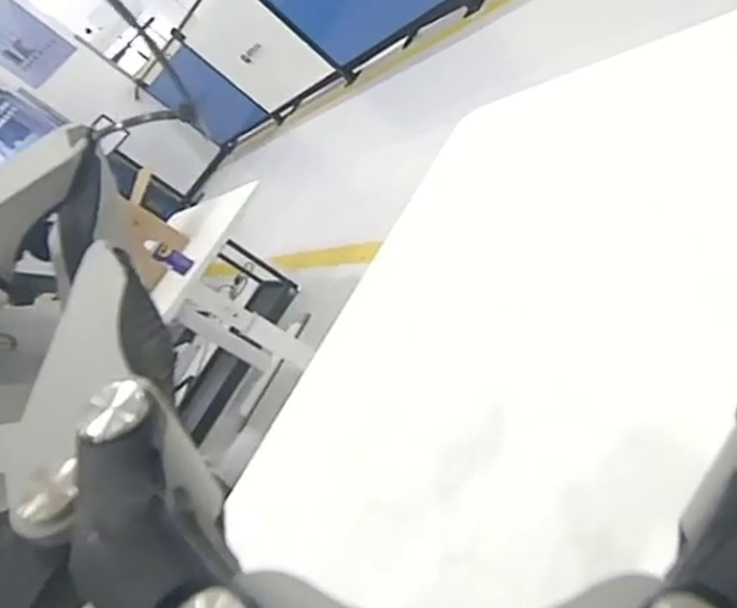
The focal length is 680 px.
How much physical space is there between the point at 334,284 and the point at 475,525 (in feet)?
6.768

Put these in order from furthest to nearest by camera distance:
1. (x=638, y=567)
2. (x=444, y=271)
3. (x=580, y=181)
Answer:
(x=444, y=271), (x=580, y=181), (x=638, y=567)

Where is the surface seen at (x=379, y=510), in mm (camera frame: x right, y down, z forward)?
(17, 134, 451)

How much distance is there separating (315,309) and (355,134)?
1187 millimetres

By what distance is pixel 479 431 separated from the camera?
0.411 meters

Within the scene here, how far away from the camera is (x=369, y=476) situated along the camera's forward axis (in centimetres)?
47.9

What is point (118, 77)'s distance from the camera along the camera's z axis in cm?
529.2

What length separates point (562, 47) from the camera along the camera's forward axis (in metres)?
2.037

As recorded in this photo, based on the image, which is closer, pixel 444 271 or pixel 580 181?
pixel 580 181

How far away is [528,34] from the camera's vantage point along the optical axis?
7.557 feet

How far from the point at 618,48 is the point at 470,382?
171.2 centimetres

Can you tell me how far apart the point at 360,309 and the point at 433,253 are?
0.099m

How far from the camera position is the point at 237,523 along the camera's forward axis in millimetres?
599

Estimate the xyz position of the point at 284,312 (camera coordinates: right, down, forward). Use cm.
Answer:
(-28.1, 0.6, 261.0)

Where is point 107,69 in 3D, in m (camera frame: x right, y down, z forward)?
(-2.024, -1.941, 5.261)

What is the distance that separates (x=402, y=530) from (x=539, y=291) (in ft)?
0.590

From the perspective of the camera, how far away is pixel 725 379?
29.0cm

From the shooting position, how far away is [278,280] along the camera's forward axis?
251.3cm

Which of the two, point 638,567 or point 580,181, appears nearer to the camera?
point 638,567

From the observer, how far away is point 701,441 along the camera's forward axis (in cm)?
28.6

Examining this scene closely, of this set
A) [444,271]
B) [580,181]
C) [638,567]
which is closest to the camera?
[638,567]

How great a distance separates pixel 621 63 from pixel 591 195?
16.0cm
